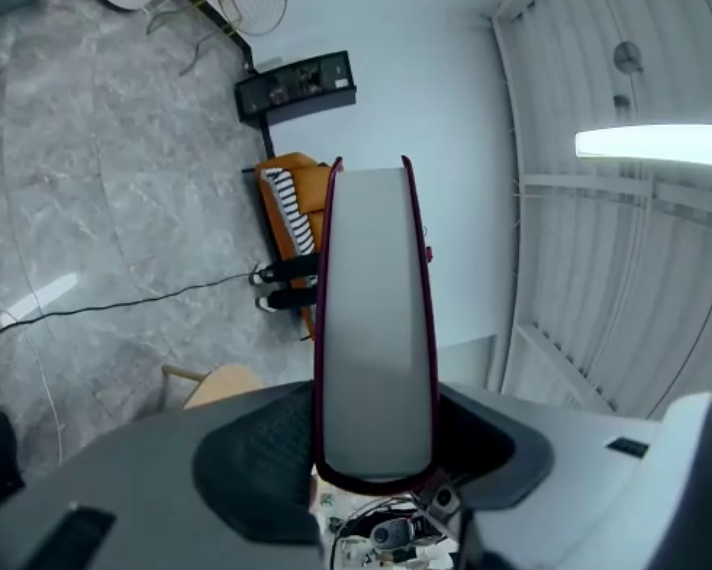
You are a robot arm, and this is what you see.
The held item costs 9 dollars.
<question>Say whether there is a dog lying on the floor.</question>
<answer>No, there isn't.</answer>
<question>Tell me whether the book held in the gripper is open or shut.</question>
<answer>The book is shut.</answer>
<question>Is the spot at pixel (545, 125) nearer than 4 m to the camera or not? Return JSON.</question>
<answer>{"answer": true}</answer>
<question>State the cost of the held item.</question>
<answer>The held item costs 9 dollars.</answer>
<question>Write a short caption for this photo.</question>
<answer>Robot gripper holding a book indoors</answer>
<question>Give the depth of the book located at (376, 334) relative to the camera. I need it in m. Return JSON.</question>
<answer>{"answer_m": 0.09}</answer>
